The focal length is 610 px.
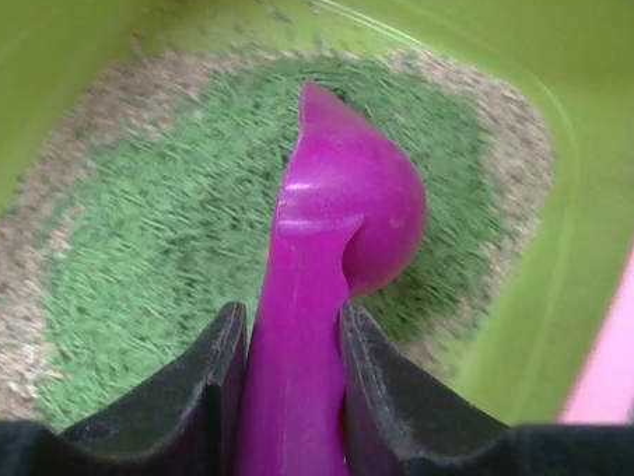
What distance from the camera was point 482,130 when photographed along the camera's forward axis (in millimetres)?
290

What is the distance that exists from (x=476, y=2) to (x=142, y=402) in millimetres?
253

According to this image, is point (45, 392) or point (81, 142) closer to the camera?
point (45, 392)

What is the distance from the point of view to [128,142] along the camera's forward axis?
28.2 centimetres

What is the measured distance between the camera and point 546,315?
26.3 centimetres

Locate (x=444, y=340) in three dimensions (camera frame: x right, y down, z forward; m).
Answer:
(0.056, 0.045, 0.268)

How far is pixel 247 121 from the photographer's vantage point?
0.28m

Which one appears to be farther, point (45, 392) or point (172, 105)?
point (172, 105)

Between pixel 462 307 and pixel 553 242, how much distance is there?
50mm

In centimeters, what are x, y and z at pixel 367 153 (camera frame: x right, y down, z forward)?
(1.5, -2.5, 18.0)

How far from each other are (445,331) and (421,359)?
16 mm

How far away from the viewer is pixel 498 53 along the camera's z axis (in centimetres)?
28.9

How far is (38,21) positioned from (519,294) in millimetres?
248

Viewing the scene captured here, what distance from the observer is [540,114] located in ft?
0.95

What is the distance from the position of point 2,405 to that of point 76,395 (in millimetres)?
35

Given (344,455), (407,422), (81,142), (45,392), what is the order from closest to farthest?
(407,422), (344,455), (45,392), (81,142)

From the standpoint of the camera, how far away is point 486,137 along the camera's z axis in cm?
28.9

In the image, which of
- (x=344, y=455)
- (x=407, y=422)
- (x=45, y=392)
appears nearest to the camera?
(x=407, y=422)

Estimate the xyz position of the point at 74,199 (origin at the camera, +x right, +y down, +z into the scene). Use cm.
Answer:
(-11.1, -1.8, 27.5)

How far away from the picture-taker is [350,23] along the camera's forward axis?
0.30 meters

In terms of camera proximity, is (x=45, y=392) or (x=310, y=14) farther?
(x=310, y=14)

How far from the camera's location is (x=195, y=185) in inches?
10.79

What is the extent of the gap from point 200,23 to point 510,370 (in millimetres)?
218
